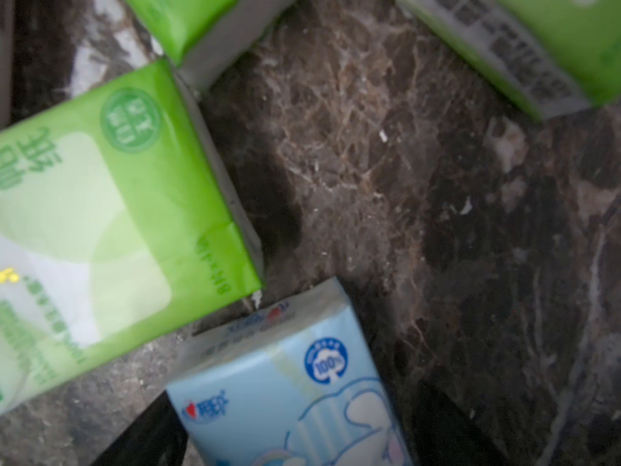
<question>is point (289, 450) further away than 5.4 cm from cam</question>
<answer>yes</answer>
<question>Could you check which is nearer to the camera, point (513, 220) or point (265, 447)? Reply in plain English.</question>
<answer>Going with point (265, 447).</answer>
<question>Point (463, 202): more than 7.4 cm from the lens or not?</question>
<answer>yes</answer>
<question>For this image, determine the depth of point (611, 234). [centimeters] Reply in plain English.</question>
<answer>10.8 cm, roughly.</answer>
